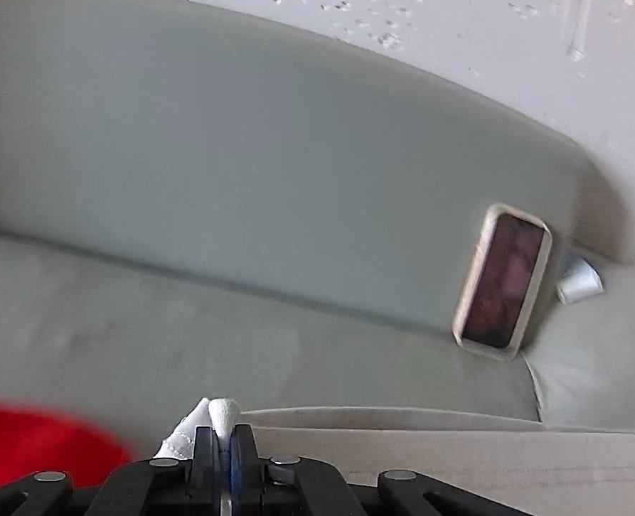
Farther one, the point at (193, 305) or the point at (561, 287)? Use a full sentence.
Comparing the point at (193, 305) with the point at (561, 287), the object at greater depth is the point at (561, 287).
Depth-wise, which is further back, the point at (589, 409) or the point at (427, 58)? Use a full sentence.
Looking at the point at (589, 409) and the point at (427, 58), the one further back is the point at (427, 58).
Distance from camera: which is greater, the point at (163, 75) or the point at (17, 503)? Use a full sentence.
For the point at (163, 75) versus the point at (17, 503), the deeper object is the point at (163, 75).
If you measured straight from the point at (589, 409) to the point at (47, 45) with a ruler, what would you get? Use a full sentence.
Taking depth into account, the point at (589, 409) and the point at (47, 45) are 0.679 m apart.
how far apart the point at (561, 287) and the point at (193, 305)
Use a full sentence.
The point at (561, 287) and the point at (193, 305) sit about 0.450 m from each other.
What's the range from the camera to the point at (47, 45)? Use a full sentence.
Looking through the camera, the point at (47, 45) is about 0.473 m away.
